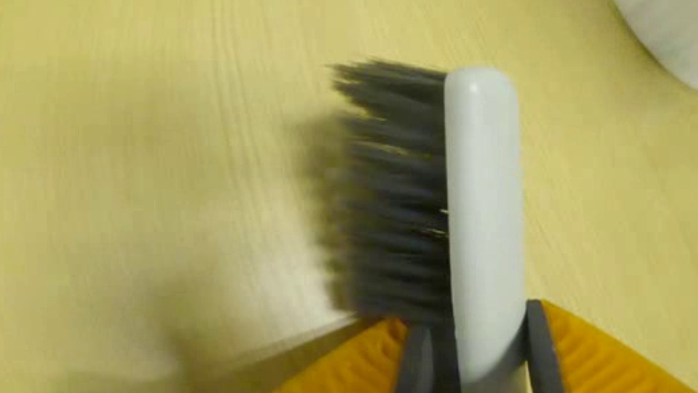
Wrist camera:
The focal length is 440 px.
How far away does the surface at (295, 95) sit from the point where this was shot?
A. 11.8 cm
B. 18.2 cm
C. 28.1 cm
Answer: B
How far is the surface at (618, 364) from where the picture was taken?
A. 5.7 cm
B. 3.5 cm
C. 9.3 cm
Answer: C
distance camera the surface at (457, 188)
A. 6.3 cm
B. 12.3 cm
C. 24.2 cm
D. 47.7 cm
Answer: B
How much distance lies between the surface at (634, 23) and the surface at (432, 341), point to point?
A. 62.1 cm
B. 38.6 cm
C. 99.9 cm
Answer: B
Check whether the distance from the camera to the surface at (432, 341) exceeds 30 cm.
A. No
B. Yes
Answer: A
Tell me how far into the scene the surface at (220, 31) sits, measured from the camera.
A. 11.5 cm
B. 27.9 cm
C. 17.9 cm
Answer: C
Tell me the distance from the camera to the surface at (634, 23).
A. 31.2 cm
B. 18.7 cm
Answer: A
